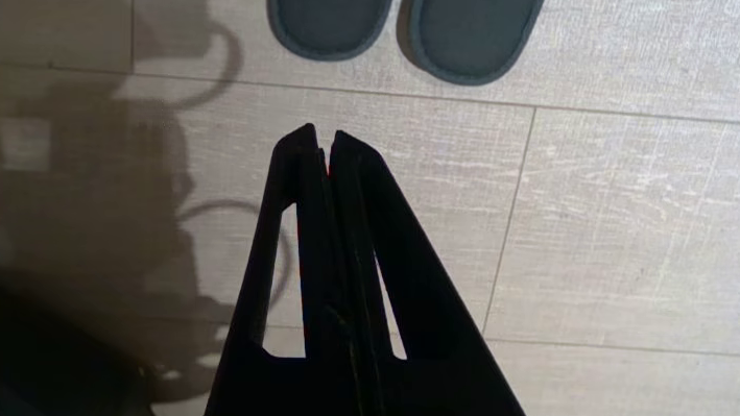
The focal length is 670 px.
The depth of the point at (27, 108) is 443mm.
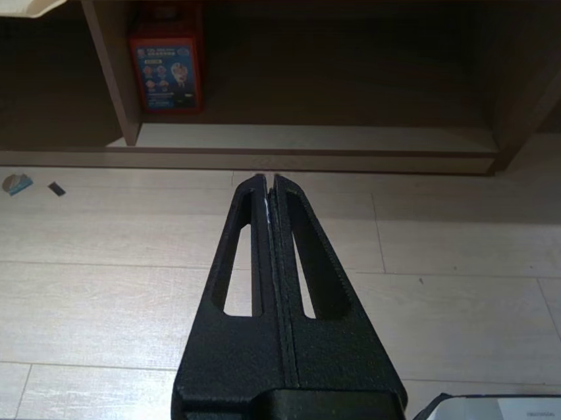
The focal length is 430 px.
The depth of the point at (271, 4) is 1159mm.
